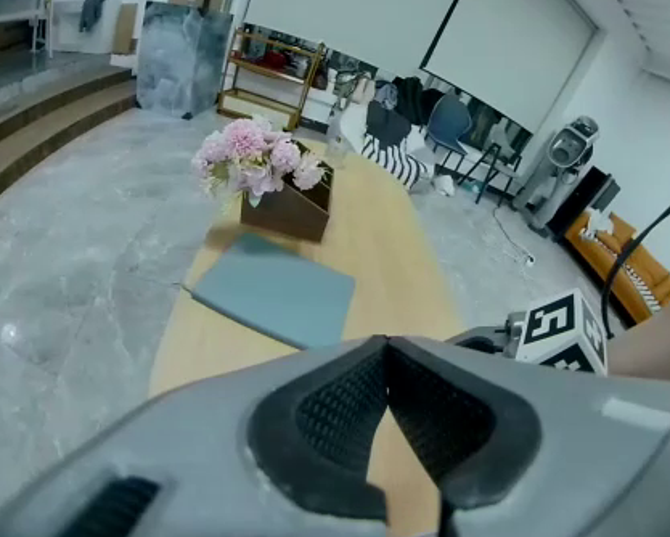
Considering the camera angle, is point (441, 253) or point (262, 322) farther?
point (441, 253)

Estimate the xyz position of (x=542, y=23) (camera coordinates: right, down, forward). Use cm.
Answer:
(207.5, -249.4, 108.3)

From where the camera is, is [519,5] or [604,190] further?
[604,190]

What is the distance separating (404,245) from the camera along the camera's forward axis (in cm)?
56.4

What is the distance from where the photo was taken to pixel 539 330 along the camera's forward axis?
171 mm

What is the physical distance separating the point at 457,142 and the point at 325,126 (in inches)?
54.34

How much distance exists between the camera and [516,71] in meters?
1.565

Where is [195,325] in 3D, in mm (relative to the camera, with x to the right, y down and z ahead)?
(-189, 81, 323)

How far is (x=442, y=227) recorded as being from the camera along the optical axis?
1600 millimetres

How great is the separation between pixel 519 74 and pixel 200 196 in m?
3.194

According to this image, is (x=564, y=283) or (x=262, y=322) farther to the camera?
(x=564, y=283)

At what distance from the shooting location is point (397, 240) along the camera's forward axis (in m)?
0.570

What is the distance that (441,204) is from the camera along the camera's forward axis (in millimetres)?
1861

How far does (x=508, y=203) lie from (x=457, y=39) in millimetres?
2085

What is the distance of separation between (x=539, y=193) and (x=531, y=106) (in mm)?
1133

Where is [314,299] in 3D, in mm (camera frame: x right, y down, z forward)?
(-33, 49, 388)

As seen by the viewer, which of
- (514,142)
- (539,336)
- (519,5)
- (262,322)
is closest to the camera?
(539,336)

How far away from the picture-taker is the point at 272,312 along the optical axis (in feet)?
1.168

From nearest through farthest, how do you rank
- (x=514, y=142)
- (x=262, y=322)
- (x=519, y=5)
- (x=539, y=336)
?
1. (x=539, y=336)
2. (x=262, y=322)
3. (x=519, y=5)
4. (x=514, y=142)

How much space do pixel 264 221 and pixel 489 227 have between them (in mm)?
2076

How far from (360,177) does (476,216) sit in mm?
1696

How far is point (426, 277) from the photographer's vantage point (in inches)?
20.07

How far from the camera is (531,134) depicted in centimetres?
211.5
